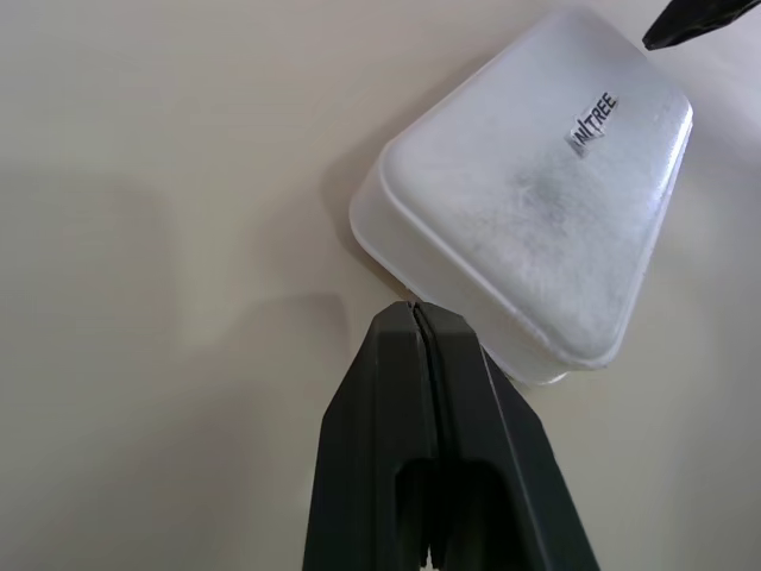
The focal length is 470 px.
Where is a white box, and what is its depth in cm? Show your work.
Position in the image: (516, 205)
Edge pixels: (445, 100), (644, 274)
Apparent size = sqrt((644 - 445)^2 + (274 - 100)^2) = 264 px
Real size: about 7.7 cm
Depth = focal length * real size / apparent size = 470 * 7.7 / 264 = 13.7 cm
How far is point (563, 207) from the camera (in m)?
0.13
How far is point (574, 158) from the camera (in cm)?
14.6
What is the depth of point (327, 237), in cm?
14.0
